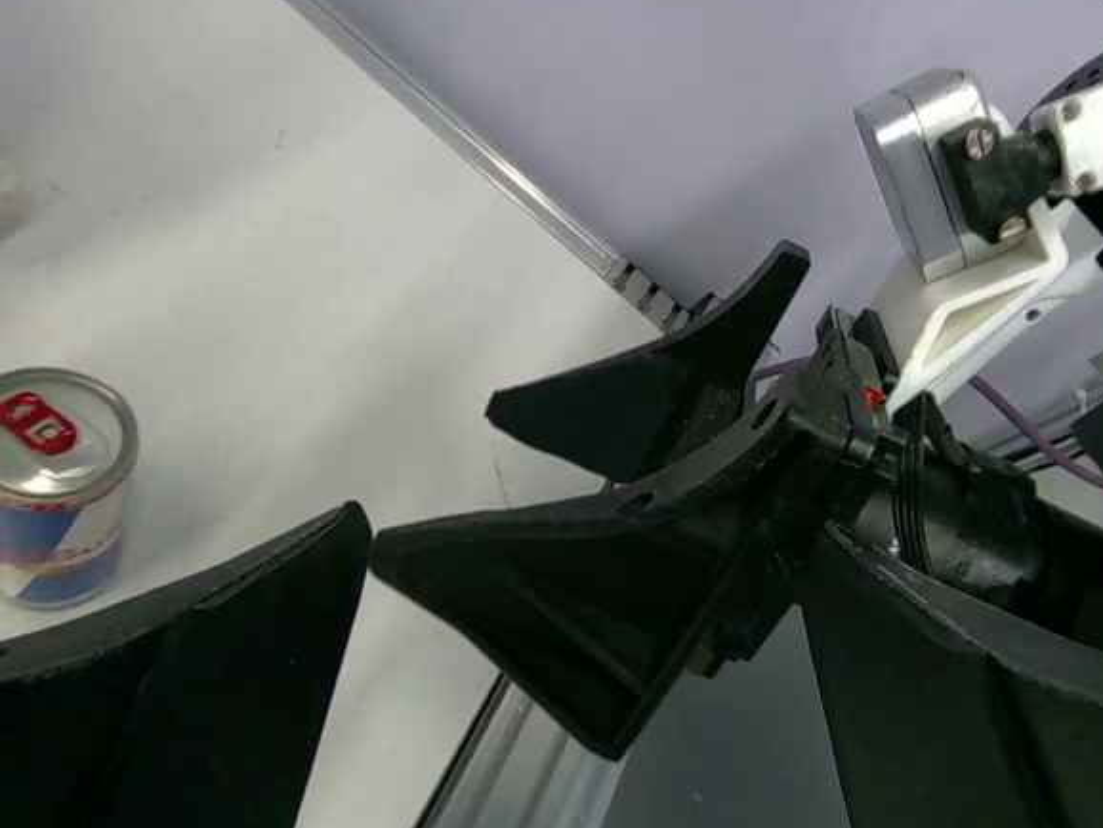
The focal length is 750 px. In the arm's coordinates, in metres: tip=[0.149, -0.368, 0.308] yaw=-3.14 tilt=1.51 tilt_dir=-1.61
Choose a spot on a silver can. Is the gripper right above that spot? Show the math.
Silver can: pixel (69, 443)
Where the gripper would land: (488, 598)
Gap right in the image ≈ -0.112 m
Gap up in the image ≈ 0.069 m
Image right, in the arm's axes = (cos(yaw), sin(yaw)) = (cos(-3.14), sin(-3.14)) = (-1.000, -0.002)
Image up, in the arm's axes = (-sin(yaw), cos(yaw)) = (0.002, -1.000)
Move = gap right × image right + gap up × image up = -0.112 × (-1.000, -0.002) + 0.069 × (0.002, -1.000) = (0.112, -0.069) m
New position = tip + move = (0.149, -0.368) + (0.112, -0.069) = (0.261, -0.437) m
Distance to move = √(0.112² + (-0.069)²) = 0.132 m
Lined up (within 0.02 m)? 0.132 ≥ 0.02, so no
